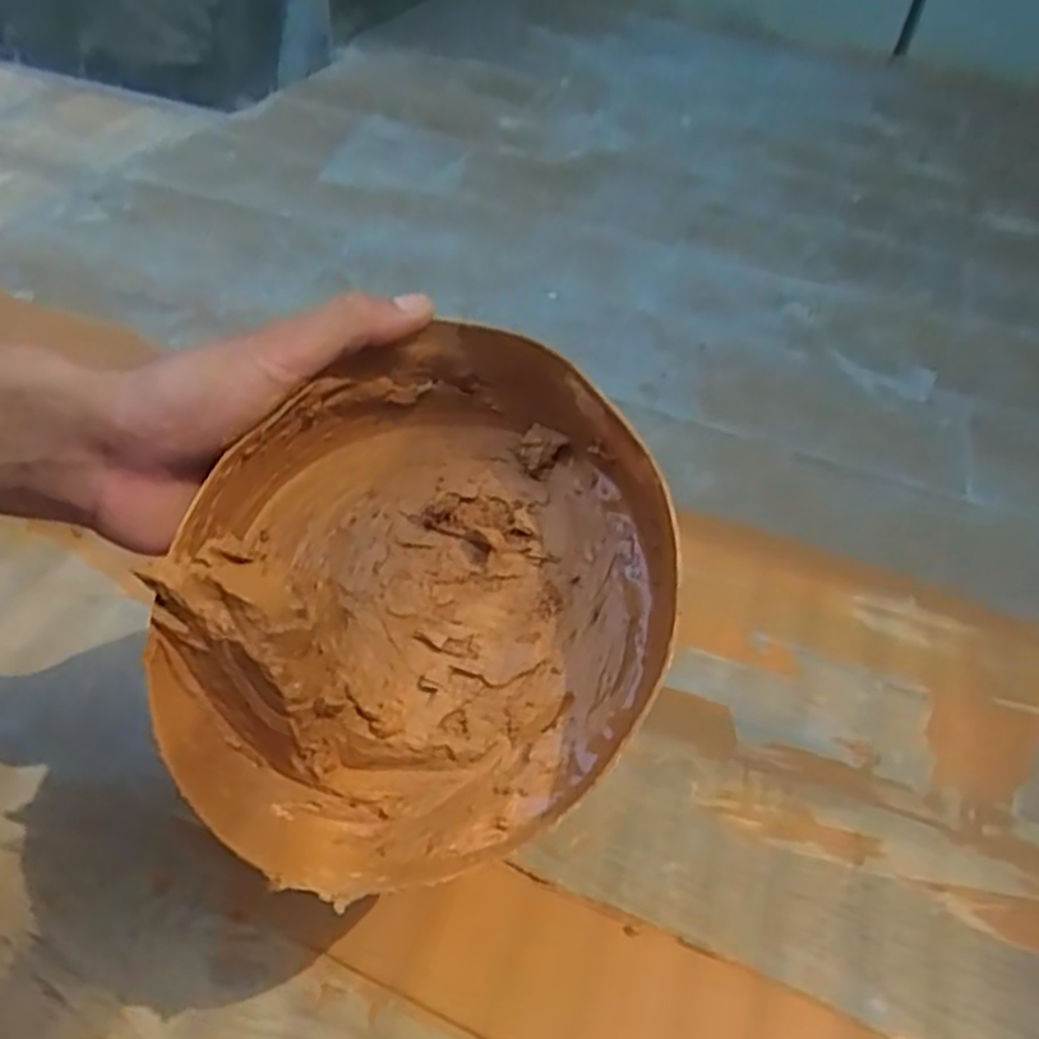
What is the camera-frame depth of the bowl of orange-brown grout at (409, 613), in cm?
31.0
